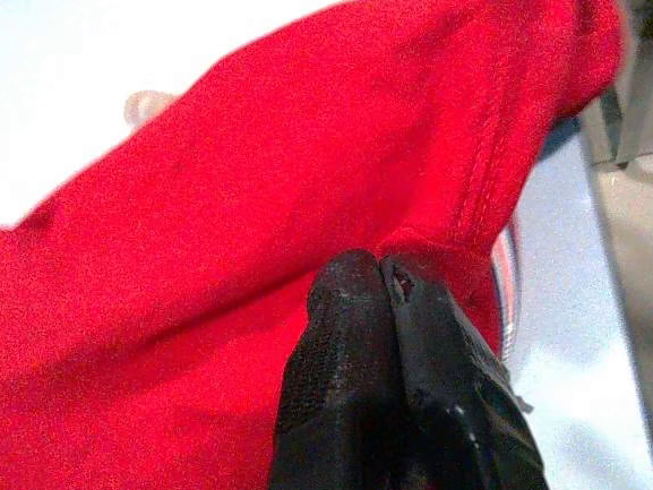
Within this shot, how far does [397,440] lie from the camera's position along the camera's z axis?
61 mm

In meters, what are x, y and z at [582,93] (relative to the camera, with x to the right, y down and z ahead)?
(0.067, -0.040, 0.117)

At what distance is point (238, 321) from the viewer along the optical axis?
0.116 m

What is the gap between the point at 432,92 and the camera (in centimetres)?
11.2

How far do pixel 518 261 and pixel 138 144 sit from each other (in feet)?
0.360

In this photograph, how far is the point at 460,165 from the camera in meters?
0.110

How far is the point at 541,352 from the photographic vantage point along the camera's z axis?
11.6 cm

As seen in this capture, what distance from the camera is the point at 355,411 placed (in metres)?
0.057

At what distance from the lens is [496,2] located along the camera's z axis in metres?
0.110

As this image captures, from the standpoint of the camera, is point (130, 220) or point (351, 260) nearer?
point (351, 260)

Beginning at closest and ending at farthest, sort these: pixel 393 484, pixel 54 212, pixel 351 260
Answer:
pixel 393 484
pixel 351 260
pixel 54 212

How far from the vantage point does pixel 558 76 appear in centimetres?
11.1

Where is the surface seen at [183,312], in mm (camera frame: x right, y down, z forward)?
(-35, 17, 113)

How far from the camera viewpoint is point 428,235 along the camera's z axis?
10.9 cm

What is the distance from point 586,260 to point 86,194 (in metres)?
0.140

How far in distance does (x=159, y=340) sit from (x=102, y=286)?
2.2 centimetres

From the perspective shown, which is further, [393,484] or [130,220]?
[130,220]

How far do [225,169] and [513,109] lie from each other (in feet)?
0.243

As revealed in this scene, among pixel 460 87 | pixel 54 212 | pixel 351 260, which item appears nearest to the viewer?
pixel 351 260

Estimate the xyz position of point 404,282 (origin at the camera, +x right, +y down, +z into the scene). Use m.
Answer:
(0.013, 0.007, 0.079)

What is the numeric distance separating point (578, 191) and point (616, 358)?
1.68 inches

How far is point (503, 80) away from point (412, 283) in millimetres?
63

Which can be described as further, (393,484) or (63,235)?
(63,235)
